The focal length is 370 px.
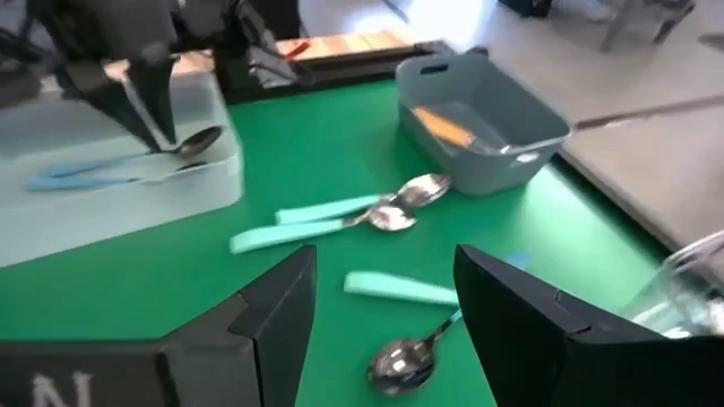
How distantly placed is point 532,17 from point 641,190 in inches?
79.15

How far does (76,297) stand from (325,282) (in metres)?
0.21

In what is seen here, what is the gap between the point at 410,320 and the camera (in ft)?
1.05

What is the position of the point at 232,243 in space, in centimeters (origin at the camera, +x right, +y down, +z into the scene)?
(-12.6, 4.3, 36.3)

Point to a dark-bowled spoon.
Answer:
[170, 149]

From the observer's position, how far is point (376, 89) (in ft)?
1.91

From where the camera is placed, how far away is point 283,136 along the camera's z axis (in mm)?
485

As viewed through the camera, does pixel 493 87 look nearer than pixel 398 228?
No

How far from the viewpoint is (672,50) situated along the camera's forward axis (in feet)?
8.99

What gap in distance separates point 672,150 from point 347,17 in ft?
7.57

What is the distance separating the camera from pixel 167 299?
1.047 ft

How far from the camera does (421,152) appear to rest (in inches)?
18.88

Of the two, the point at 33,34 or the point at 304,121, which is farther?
the point at 304,121

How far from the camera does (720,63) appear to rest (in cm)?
261.6

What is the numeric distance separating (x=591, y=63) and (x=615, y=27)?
0.41 metres

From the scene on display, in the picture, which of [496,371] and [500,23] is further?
[500,23]

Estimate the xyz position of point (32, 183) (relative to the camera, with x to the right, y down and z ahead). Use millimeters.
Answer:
(-359, -18, 399)

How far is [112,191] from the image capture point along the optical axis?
325mm
